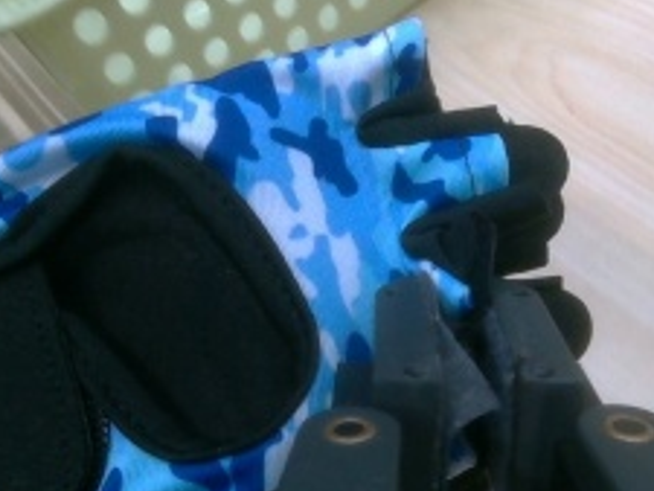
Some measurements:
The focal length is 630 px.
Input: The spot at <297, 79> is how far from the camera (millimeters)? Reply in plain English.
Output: Approximately 96 mm.
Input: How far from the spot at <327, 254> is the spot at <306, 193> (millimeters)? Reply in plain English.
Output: Just about 10 mm.
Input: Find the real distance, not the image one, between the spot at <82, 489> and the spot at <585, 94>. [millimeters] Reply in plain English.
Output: About 200 mm apart.
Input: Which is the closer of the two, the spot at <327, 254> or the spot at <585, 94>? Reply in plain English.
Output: the spot at <327, 254>
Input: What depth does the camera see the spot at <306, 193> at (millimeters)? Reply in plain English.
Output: Roughly 94 mm from the viewpoint.
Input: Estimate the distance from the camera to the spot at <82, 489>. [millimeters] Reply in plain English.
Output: Roughly 85 mm from the viewpoint.
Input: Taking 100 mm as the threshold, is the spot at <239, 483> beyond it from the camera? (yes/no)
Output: No.
